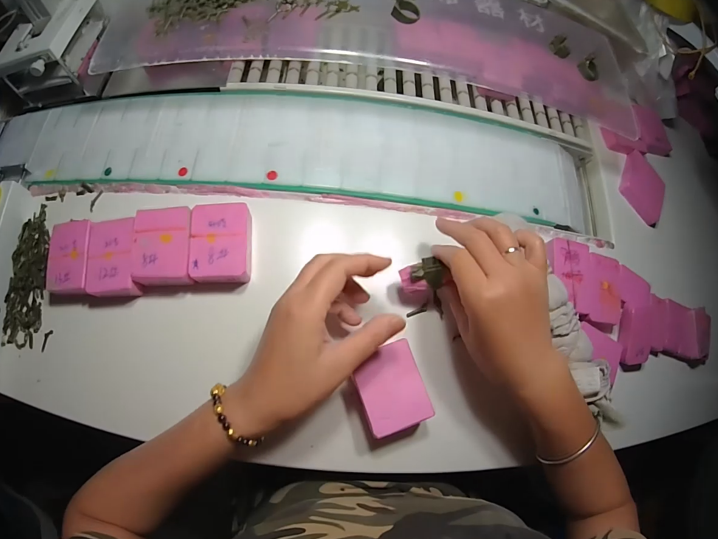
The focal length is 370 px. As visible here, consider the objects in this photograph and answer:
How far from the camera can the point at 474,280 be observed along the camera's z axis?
261mm

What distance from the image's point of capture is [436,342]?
1.123 feet

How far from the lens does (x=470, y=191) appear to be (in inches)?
14.95

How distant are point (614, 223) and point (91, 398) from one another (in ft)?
2.227

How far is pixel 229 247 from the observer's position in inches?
12.26

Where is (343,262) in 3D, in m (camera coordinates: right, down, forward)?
(-0.011, -0.005, 0.259)

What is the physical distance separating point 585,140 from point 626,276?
0.669 ft

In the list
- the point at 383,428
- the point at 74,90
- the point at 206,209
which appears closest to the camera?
the point at 383,428

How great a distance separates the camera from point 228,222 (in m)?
0.315

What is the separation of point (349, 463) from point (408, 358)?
11.4 centimetres

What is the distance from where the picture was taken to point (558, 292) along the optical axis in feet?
1.008

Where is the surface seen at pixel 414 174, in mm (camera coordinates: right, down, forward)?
(58, -98, 376)

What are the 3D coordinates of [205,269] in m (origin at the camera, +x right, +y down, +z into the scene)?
(-0.133, 0.000, 0.305)

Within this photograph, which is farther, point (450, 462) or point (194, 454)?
point (450, 462)

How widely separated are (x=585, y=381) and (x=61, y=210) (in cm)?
57.3

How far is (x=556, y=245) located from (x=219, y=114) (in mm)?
390

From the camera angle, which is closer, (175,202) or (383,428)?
(383,428)

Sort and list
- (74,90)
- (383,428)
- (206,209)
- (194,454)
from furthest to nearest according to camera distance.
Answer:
(74,90) → (206,209) → (383,428) → (194,454)

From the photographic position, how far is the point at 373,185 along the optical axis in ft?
1.205

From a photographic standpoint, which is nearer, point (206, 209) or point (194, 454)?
point (194, 454)

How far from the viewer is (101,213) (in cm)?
32.9

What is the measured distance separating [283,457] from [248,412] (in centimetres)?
11.4

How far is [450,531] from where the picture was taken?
0.652ft
